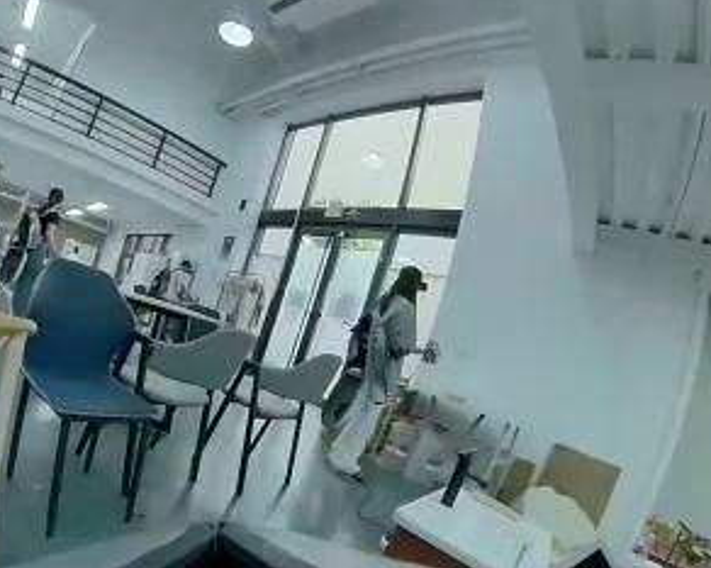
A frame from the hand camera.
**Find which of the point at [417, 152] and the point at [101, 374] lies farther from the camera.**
point at [417, 152]

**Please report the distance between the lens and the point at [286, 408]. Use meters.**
1.89

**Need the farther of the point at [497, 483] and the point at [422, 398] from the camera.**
point at [422, 398]

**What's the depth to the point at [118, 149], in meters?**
4.80

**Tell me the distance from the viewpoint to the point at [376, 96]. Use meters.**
5.49

